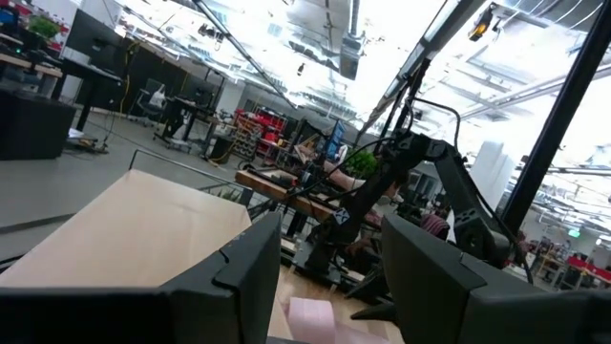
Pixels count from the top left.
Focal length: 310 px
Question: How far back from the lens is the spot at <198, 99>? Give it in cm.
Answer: Approx. 524.4 cm

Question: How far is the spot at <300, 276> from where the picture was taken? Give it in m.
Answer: Approx. 0.746 m

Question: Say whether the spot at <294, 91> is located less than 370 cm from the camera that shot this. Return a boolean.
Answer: False

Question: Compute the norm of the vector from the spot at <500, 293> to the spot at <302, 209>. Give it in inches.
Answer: Approx. 72.0 in

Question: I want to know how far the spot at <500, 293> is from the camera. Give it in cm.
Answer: Approx. 5.6 cm

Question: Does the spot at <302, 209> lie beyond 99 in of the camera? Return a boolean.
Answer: False

